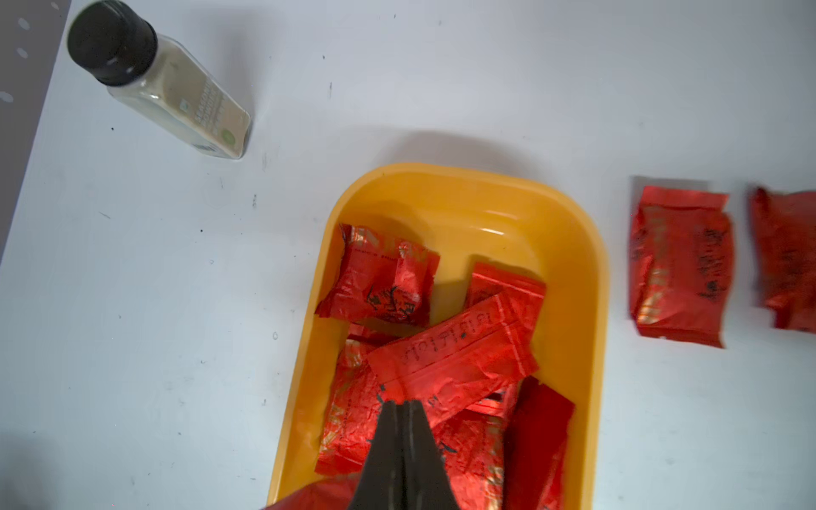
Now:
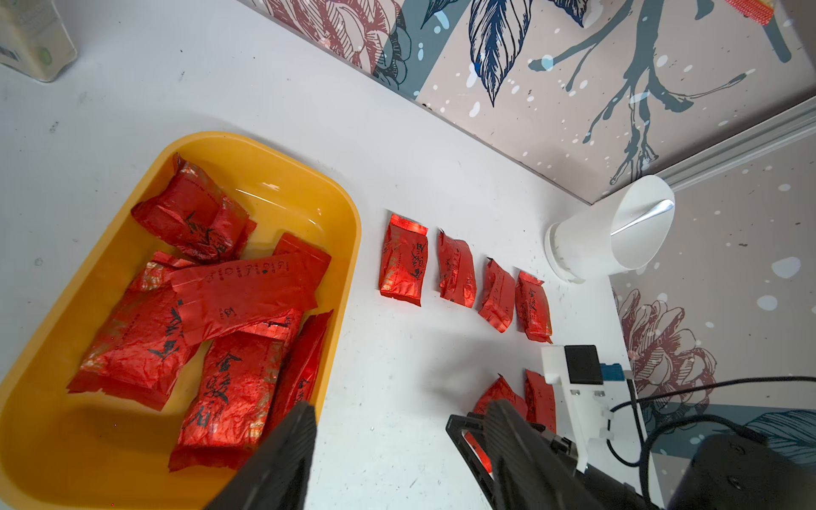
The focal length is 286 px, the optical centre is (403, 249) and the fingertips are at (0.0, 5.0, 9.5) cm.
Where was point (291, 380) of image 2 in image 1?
[526, 497]
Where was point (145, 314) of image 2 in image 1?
[355, 400]
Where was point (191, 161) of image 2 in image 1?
[357, 222]
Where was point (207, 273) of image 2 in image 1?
[401, 353]
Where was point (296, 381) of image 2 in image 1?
[539, 507]
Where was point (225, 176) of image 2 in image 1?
[396, 206]
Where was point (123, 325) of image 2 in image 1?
[341, 411]
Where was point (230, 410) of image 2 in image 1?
out of view
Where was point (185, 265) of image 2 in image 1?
[379, 340]
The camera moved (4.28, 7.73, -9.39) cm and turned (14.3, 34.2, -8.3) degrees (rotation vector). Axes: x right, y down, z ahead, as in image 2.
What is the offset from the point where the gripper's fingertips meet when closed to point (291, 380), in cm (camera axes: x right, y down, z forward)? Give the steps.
In image 1: (526, 497)
Lens distortion: small
With the camera's turn undone = (526, 497) rotated by (-14.3, -34.2, 8.3) degrees = (304, 650)
Parallax in y = 650 - 380 = 270 px
Pixels from centre = 650 - 249 = 401 px
Depth = (focal length · move down - pixels from centre · move ahead) / parallax = (286 · 7.73 - 401 · (-9.39)) / 270 = (2210.78 - (-3765.39)) / 270 = 5976.17 / 270 = 22.1 cm
Right of the camera ≈ -8.7 cm
Down from the camera ≈ 9.5 cm
Offset = (right, down, depth) - fingertips = (-8.7, 9.5, 22.1) - (0.0, 5.0, 9.5) = (-8.7, 4.5, 12.6) cm
Between the fingers? no
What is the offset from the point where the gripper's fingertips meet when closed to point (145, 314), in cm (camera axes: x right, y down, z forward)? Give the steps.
In image 1: (355, 400)
Lens distortion: small
With the camera's turn undone = (355, 400) rotated by (-14.3, -34.2, 8.3) degrees = (27, 585)
Parallax in y = 585 - 314 = 271 px
Pixels from centre = 585 - 249 = 336 px
Depth = (focal length · move down - pixels from centre · move ahead) / parallax = (286 · 7.73 - 336 · (-9.39)) / 271 = (2210.78 - (-3155.04)) / 271 = 5365.82 / 271 = 19.8 cm
Right of the camera ≈ -17.9 cm
Down from the camera ≈ 4.2 cm
Offset = (right, down, depth) - fingertips = (-17.9, 4.2, 19.8) - (0.0, 5.0, 9.5) = (-17.9, -0.8, 10.3) cm
Between the fingers? no
